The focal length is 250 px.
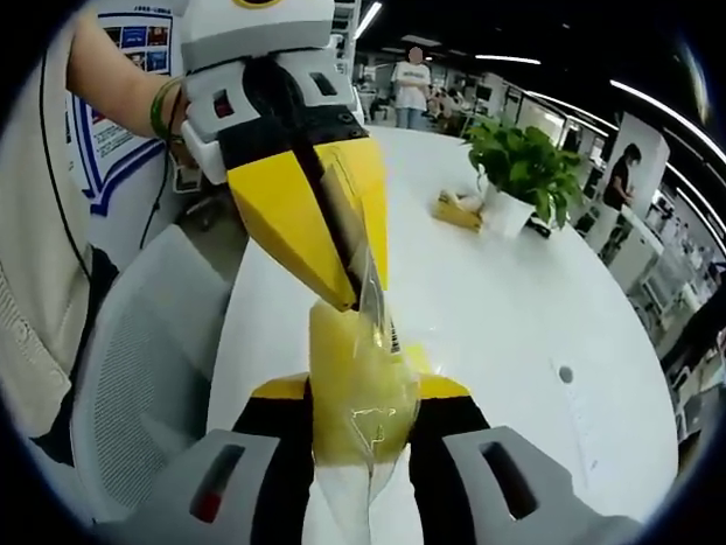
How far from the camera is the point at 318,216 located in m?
0.061

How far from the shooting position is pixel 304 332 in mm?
361

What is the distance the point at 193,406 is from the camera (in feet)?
0.834

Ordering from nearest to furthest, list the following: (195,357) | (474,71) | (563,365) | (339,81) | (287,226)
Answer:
(287,226)
(339,81)
(195,357)
(563,365)
(474,71)

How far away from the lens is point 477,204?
58.0 centimetres

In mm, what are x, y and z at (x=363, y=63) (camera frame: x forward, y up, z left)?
(4101, 4730, -24)

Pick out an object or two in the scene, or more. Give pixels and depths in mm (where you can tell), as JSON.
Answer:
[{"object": "potted plant", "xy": [526, 173], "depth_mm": 427}, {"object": "broad white table", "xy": [511, 308], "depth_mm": 429}, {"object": "mesh office chair", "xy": [149, 365]}, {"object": "yellow silicone block", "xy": [360, 383]}]

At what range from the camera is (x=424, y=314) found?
40.5 cm

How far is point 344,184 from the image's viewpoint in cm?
6.1

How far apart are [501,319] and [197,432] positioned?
1.798 feet

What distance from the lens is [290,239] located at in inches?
2.33

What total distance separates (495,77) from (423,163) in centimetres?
521.2

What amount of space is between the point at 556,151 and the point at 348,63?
1811mm

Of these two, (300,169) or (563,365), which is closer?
(300,169)

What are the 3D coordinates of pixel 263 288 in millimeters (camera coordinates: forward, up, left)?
(410, -29, 176)

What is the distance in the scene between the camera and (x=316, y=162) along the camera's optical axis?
65 millimetres

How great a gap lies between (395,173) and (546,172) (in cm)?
53.5

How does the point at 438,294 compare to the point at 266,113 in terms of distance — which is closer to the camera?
the point at 266,113
